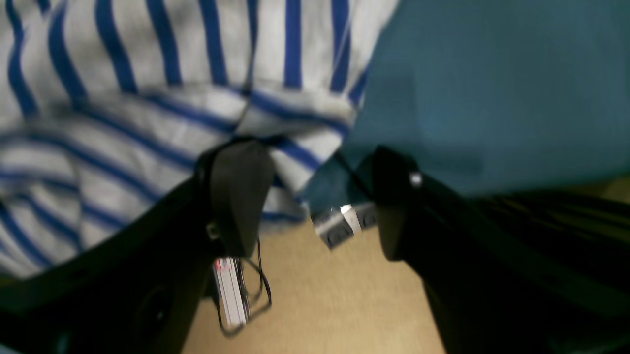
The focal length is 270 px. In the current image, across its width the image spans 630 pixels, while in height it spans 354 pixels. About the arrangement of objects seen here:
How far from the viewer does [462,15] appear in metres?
0.105

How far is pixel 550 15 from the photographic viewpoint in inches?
4.13

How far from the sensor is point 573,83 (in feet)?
0.359

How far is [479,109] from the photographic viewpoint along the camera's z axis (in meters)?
0.110

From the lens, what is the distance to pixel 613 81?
0.108 metres

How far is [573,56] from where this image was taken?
10.8 cm

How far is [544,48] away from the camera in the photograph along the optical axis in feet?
0.352
